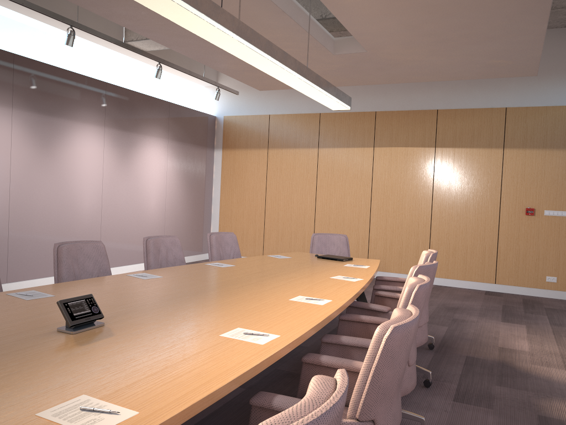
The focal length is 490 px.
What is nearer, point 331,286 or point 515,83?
point 331,286

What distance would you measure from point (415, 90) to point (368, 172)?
1.65 m

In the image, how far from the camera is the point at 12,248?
631cm

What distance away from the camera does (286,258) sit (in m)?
5.22

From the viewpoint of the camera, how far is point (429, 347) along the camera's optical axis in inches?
185

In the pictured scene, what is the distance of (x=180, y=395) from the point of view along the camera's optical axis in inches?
61.3

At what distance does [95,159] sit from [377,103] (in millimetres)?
4953

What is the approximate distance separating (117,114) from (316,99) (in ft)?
13.6

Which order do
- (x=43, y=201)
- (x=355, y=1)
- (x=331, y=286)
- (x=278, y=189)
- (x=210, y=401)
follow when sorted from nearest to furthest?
(x=210, y=401)
(x=331, y=286)
(x=355, y=1)
(x=43, y=201)
(x=278, y=189)

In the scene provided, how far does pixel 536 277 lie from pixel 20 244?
7.68m

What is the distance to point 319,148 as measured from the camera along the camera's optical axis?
9417 millimetres

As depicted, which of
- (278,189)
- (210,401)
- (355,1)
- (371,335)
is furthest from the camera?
(278,189)

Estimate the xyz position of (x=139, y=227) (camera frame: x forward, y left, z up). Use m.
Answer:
(8.45, 2.47, -0.25)

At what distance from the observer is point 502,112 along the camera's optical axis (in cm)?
807

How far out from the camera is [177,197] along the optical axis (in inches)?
369

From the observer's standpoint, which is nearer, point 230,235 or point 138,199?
point 230,235

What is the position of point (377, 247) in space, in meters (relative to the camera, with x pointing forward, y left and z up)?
(8.96, -1.72, -0.63)

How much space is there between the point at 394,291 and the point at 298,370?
1.18 metres

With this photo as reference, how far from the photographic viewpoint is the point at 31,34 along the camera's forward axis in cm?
675

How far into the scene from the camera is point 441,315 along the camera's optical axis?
20.3 feet

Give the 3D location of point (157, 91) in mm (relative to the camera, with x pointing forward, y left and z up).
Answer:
(9179, 2344, 2272)

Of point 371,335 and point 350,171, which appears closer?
point 371,335

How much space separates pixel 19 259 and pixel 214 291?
14.3 ft
